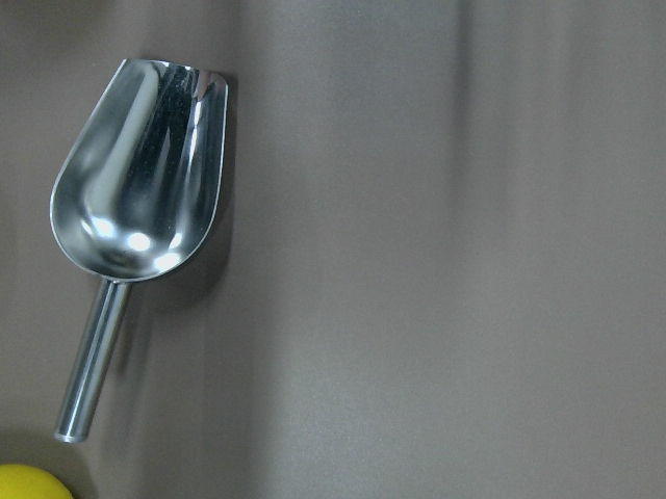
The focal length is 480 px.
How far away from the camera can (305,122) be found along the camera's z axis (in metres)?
0.25

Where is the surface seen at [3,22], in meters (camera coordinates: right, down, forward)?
(-0.180, -0.123, 0.260)

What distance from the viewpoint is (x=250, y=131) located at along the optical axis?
253mm

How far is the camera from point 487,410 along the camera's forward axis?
25.1 cm

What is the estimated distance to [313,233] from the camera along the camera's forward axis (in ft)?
0.83

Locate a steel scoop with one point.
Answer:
[141, 198]

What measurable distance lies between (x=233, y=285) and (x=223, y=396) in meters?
0.06

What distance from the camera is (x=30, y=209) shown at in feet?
0.84

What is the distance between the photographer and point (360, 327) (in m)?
0.25

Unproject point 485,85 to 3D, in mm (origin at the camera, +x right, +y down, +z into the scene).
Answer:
(79, -85, 252)

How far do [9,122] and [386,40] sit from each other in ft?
0.68

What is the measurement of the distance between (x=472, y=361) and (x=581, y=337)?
58mm

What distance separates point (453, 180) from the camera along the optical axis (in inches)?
9.89

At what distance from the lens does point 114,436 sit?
0.25 meters

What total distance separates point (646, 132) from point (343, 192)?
6.40 inches
